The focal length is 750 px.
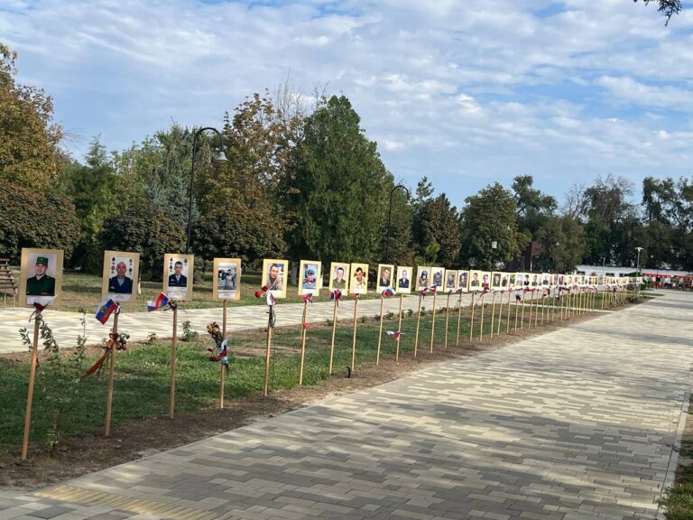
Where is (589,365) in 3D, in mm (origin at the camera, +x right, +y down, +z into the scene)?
(5123, 2215, 15805)

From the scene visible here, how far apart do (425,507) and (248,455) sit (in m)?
1.93

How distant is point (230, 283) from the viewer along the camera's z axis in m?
10.2

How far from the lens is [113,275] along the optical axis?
345 inches

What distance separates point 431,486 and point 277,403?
141 inches

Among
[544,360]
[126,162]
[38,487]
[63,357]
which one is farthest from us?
[126,162]

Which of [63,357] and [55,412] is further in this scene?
[63,357]

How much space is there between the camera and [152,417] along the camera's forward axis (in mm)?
8211

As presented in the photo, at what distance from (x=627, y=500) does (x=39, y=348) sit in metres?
9.59

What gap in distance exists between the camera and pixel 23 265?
7.75m

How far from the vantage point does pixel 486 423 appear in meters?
9.00

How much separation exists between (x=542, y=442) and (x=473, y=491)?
2273 millimetres

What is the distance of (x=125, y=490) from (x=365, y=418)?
3.78 meters

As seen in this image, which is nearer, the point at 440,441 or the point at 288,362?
the point at 440,441

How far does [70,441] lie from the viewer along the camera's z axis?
697cm

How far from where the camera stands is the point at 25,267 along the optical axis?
770cm

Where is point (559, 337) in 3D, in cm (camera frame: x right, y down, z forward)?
(644, 234, 2273)

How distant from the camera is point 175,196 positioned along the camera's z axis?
41.5m

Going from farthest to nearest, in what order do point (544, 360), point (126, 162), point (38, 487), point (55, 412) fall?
point (126, 162) → point (544, 360) → point (55, 412) → point (38, 487)

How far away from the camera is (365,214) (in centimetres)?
4625

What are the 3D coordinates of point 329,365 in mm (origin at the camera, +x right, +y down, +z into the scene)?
(-274, 1728, 12328)

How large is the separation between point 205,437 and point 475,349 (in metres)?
11.1

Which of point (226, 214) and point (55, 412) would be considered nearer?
point (55, 412)
